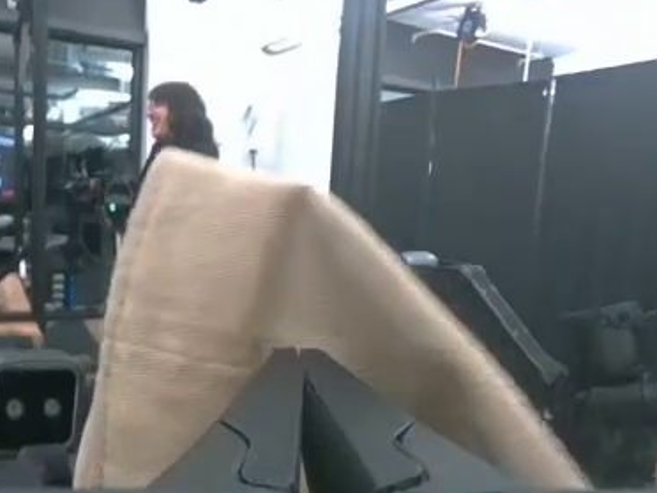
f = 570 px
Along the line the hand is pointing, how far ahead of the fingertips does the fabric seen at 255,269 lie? 1.6cm
